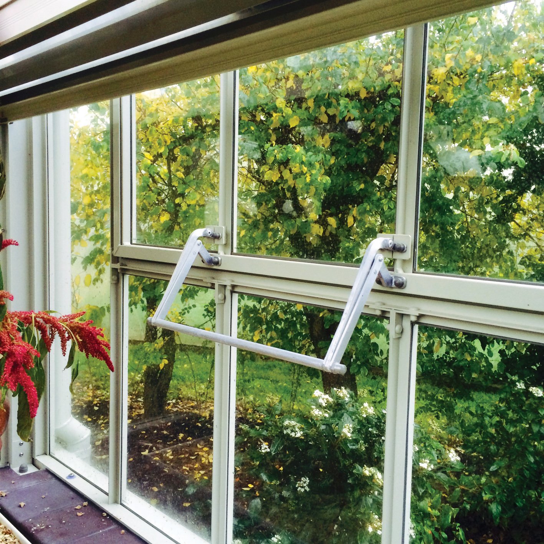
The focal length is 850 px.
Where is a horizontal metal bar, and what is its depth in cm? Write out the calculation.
Position in the image: (252, 346)
Edge pixels: (147, 319), (345, 371)
Size in pixels = √((345 − 147)² + (371 − 319)²) = 205 px
Actual size ≈ 47.1 cm
Depth = focal length × actual size / size in pixels = 850 × 47.1 / 205 = 195.3 cm
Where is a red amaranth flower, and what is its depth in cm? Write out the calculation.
Position in the image: (68, 332)
Edge pixels: (11, 311), (109, 349)
Size in pixels = √((109 − 11)² + (349 − 311)²) = 105 px
Actual size ≈ 25.6 cm
Depth = focal length × actual size / size in pixels = 850 × 25.6 / 105 = 207.2 cm
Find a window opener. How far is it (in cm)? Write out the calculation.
Position in the image: (345, 323)
Edge pixels: (160, 302), (404, 286)
Size in pixels = √((404 − 160)² + (302 − 286)²) = 245 px
Actual size ≈ 55.3 cm
Depth = focal length × actual size / size in pixels = 850 × 55.3 / 245 = 191.9 cm
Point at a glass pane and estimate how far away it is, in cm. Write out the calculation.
Position in the image: (87, 284)
Edge pixels: (90, 105), (98, 483)
Size in pixels = √((98 − 90)² + (483 − 105)²) = 378 px
Actual size ≈ 134.0 cm
Depth = focal length × actual size / size in pixels = 850 × 134.0 / 378 = 301.3 cm
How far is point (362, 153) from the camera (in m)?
2.057
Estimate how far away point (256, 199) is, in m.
2.321
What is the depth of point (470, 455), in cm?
189.8
